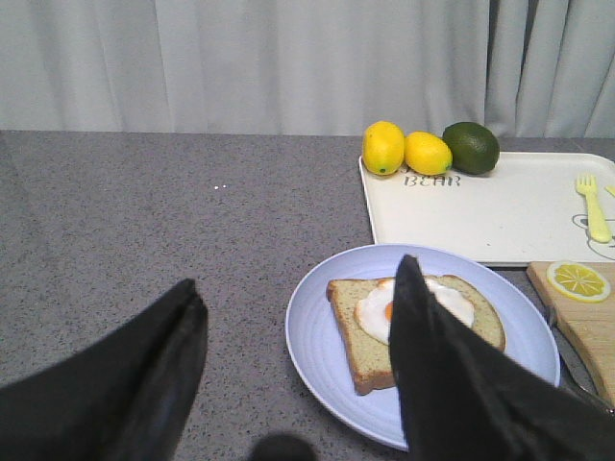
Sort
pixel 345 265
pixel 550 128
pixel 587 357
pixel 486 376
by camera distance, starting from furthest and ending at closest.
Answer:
1. pixel 550 128
2. pixel 345 265
3. pixel 587 357
4. pixel 486 376

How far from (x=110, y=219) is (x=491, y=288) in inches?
17.61

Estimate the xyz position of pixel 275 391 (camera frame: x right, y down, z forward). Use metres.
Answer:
(-0.027, 0.148, 0.384)

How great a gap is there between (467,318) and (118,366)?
0.377m

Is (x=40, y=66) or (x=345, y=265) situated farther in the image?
(x=40, y=66)

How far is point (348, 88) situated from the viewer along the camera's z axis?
769 mm

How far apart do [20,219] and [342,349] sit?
1.428ft

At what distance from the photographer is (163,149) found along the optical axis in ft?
2.476

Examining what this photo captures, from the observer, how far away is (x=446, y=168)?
0.669 meters

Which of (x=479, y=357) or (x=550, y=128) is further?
(x=550, y=128)

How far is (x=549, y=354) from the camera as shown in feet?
1.274

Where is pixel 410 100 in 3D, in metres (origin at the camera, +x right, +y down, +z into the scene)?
(0.170, -0.180, 0.783)

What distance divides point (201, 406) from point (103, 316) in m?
0.147

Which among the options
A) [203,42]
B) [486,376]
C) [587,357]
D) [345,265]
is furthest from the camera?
[203,42]

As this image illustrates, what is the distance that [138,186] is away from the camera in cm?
65.6

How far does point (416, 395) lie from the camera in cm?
10.0

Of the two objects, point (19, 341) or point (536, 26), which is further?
point (536, 26)

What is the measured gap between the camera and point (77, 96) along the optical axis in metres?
0.767

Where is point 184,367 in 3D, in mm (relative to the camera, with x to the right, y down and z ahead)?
(-26, 33, 99)

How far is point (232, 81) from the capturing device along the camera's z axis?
0.753m

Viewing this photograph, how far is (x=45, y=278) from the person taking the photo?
0.496 meters

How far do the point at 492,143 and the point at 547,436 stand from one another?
649 millimetres

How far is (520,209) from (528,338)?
0.244m
